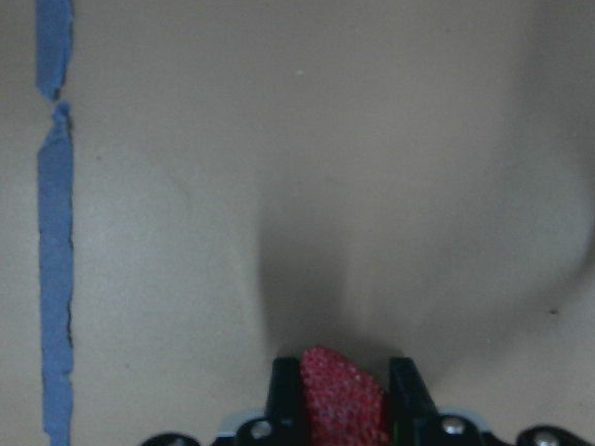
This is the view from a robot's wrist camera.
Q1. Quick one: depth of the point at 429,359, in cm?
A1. 15.2 cm.

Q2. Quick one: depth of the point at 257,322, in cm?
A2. 14.7 cm.

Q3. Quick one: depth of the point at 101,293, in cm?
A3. 14.4 cm.

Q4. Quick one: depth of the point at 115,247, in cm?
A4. 14.0 cm.

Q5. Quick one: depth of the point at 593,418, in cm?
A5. 15.9 cm.

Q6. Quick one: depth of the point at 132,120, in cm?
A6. 13.0 cm.

